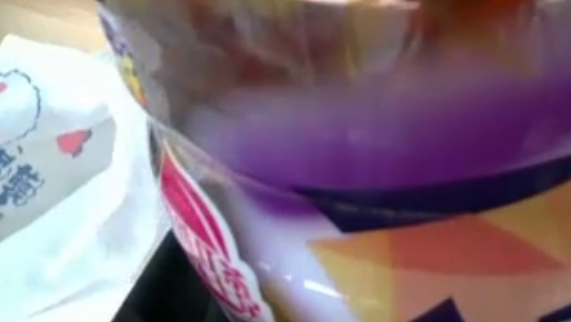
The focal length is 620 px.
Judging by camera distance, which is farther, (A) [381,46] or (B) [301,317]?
(B) [301,317]

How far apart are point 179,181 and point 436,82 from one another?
0.033m

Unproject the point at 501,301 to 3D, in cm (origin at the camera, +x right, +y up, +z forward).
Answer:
(2.2, -1.4, 6.1)

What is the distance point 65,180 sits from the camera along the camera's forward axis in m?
0.592

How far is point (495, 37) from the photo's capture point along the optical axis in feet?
0.153

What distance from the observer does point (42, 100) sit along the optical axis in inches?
20.84

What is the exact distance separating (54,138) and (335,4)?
22.37 inches

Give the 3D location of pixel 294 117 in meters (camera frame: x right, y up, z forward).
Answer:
(0.001, 0.004, 0.054)

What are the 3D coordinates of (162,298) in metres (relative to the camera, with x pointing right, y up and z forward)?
(-0.017, -0.020, 0.093)

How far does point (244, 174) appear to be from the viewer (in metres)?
0.061

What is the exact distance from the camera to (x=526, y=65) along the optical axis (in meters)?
0.048

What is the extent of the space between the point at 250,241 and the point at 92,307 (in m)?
0.339

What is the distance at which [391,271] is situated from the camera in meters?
0.060

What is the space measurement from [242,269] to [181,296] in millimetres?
27

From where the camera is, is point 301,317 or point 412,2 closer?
point 412,2

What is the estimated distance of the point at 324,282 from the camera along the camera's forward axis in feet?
0.211

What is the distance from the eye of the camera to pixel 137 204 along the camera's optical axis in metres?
0.397

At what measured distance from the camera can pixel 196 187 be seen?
6.8cm
